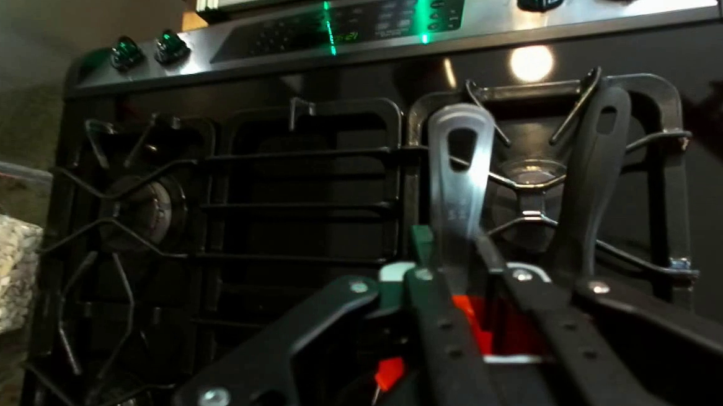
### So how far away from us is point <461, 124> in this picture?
Close to 14.9 cm.

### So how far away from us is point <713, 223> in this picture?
Close to 35.3 cm.

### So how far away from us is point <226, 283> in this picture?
Close to 47.1 cm.

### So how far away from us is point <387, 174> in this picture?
Close to 42.6 cm.

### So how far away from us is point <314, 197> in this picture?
Close to 47.2 cm.

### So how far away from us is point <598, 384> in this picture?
Close to 7.8 cm.

